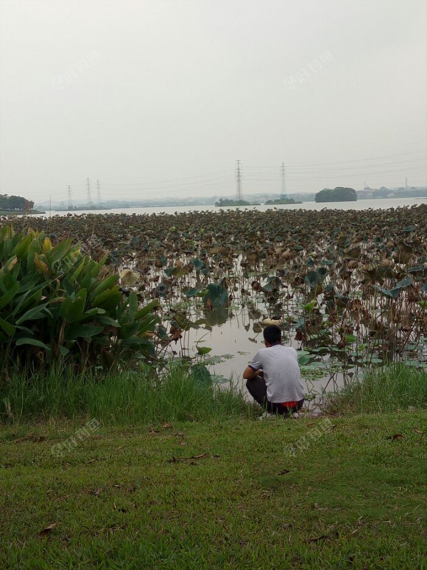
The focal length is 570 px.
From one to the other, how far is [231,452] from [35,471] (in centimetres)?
127

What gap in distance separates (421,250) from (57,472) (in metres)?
11.0

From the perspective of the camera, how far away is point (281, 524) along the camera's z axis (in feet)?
9.33

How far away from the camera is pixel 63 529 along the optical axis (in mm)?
2854

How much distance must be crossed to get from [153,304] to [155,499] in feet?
10.3

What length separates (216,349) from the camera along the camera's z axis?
7.88 metres

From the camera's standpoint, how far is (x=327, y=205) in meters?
72.1

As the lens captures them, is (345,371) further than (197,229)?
No

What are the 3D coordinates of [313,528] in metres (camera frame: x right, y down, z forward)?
(0.49, 1.19, 2.80)

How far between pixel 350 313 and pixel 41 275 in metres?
4.82

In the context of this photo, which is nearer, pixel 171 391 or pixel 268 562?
pixel 268 562

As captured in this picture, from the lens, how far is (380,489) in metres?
3.17

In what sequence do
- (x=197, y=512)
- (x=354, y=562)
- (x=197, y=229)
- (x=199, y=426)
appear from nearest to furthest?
(x=354, y=562) < (x=197, y=512) < (x=199, y=426) < (x=197, y=229)

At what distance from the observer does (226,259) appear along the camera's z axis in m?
13.6

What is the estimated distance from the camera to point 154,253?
50.2 ft

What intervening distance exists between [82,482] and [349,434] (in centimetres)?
188

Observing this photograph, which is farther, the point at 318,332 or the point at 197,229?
the point at 197,229

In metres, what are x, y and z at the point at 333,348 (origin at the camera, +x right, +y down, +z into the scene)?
(1.57, 0.83, 7.50)

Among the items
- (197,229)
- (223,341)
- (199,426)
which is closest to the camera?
(199,426)

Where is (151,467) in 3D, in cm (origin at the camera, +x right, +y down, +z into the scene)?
(-39, 115, 363)

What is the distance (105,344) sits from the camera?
5.79 m

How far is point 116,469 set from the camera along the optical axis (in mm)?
3590

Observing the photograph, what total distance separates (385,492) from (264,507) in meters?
0.69
